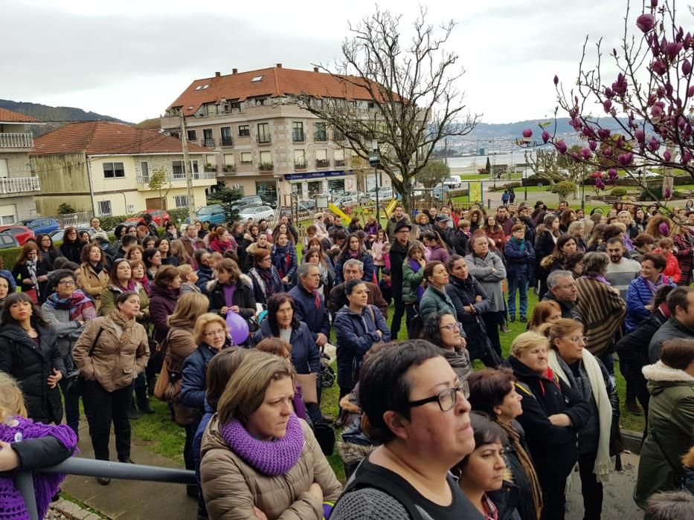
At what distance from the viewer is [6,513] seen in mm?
2287

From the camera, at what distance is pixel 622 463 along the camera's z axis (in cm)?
484

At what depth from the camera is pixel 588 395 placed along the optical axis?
3.71 m

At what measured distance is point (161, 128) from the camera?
5666 centimetres

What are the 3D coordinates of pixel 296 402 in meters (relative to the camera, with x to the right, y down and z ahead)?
(-0.40, 1.13, 4.12)

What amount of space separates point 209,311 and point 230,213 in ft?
81.0

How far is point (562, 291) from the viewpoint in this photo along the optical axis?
16.9 ft

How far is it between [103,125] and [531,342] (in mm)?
46499

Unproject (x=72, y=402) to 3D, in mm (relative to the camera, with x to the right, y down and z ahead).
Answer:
(-2874, 1491, 5438)

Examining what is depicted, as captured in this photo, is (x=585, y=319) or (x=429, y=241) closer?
(x=585, y=319)

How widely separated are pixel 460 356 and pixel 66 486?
3.80 meters

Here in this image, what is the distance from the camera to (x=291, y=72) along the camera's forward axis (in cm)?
5491

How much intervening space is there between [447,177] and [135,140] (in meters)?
30.1

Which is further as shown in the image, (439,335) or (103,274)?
(103,274)

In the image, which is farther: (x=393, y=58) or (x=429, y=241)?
(x=393, y=58)

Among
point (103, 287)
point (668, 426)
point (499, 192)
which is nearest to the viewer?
point (668, 426)

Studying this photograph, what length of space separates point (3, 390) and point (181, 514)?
2301mm

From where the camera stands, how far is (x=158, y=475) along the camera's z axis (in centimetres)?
270

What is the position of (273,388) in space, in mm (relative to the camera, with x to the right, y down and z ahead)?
(-369, 647, 2605)

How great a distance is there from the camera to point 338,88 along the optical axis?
2259 inches

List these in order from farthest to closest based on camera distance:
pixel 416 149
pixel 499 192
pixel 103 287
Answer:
pixel 499 192 → pixel 416 149 → pixel 103 287

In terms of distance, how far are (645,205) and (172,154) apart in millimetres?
46140

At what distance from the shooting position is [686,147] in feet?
10.1
